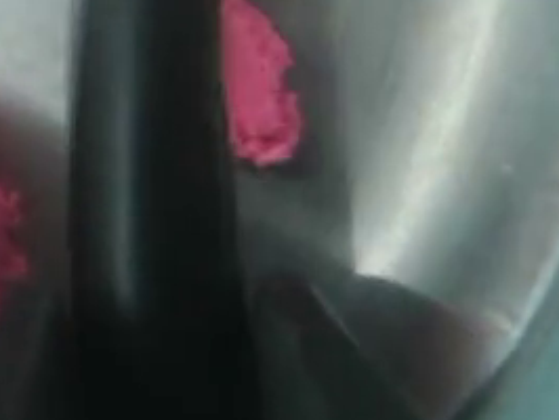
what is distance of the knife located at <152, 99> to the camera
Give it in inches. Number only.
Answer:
4.4
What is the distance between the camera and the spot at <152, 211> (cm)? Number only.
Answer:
11.0
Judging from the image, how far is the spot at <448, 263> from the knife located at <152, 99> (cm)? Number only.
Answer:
4.6
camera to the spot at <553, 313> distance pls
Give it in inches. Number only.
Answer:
5.5
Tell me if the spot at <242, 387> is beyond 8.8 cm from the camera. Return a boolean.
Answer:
True
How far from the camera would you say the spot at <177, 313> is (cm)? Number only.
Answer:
11.0
